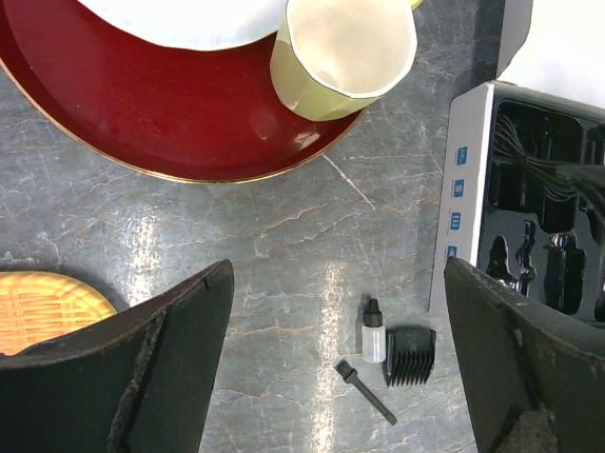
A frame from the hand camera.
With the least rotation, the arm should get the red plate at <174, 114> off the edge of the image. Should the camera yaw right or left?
right
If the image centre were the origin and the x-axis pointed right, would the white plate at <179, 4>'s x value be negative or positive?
negative
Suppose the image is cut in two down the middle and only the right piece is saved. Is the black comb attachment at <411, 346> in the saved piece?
yes
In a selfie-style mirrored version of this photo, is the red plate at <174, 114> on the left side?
no
